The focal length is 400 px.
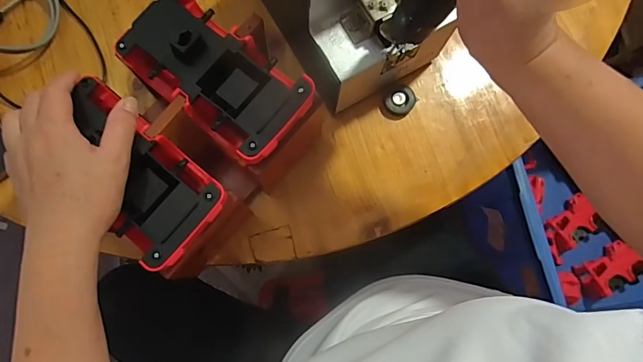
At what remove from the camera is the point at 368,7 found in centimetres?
32.4

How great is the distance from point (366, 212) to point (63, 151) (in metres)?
0.26

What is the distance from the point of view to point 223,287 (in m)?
1.08

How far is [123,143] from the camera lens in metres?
0.28

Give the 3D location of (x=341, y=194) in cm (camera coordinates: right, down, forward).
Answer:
(1.9, 1.4, 40.1)

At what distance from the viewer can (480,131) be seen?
0.42 meters

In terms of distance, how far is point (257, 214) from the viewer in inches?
15.39

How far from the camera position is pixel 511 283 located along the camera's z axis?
37.90 inches

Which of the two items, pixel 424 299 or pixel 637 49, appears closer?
pixel 424 299

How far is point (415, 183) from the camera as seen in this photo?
40.5 centimetres

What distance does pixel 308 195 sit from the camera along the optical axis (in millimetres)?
399

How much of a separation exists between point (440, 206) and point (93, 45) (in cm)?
39.9

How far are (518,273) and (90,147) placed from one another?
929 millimetres

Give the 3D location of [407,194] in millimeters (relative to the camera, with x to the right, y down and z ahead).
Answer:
(84, 13, 402)

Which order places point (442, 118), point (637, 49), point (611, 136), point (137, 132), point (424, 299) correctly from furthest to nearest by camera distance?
point (637, 49) → point (442, 118) → point (424, 299) → point (137, 132) → point (611, 136)

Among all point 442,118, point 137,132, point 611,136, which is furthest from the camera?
point 442,118

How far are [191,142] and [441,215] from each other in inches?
39.68

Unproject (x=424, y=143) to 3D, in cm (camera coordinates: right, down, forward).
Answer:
(10.3, -3.8, 41.5)

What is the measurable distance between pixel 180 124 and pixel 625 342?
327 mm

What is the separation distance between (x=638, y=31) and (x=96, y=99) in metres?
1.36

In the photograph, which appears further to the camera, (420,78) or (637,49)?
(637,49)

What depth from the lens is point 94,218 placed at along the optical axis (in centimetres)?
25.0

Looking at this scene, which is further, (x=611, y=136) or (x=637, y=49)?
(x=637, y=49)
